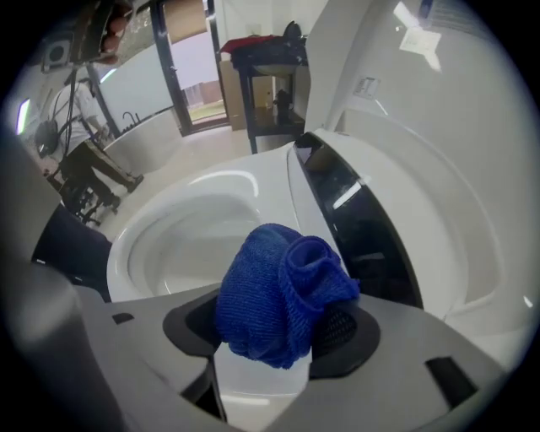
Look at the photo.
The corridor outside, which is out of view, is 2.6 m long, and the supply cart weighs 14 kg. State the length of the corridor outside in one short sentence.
The corridor outside is 2.6 m long.

Compare the depth of the surface at (318, 119) and the surface at (253, 254); which is closer to the camera?
the surface at (253, 254)

Find the depth of the blue cloth located at (283, 291). (in mm)
68 millimetres

Depth of the surface at (283, 261) from the viewer? (in mm)
75 millimetres

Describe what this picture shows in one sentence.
A gripper holds a crumpled blue cloth in front of a white toilet in a bright room, with a dark table and a person in the background.

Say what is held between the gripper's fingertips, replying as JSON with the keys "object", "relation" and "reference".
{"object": "blue cloth", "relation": "between", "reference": "gripper fingertips"}

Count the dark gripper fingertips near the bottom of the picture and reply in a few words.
Two fingertips.

